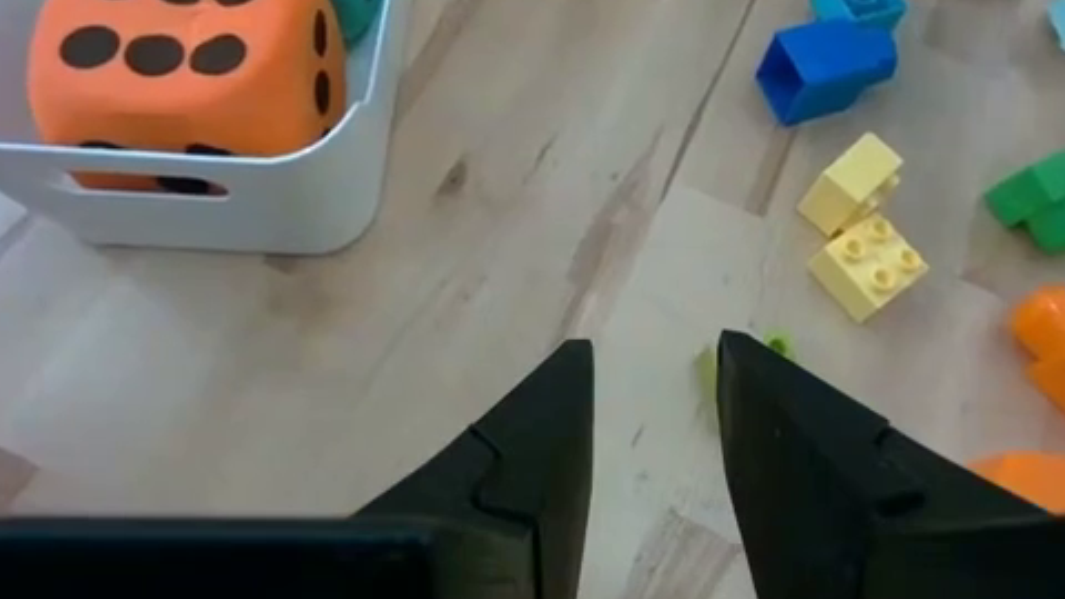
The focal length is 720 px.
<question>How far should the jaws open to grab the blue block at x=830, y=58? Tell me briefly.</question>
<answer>Around 1.6 inches, I'd say.</answer>
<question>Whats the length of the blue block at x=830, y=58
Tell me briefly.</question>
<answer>About 2.4 inches.</answer>
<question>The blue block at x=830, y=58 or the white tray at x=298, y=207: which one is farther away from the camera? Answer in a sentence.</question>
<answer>The blue block is further.</answer>
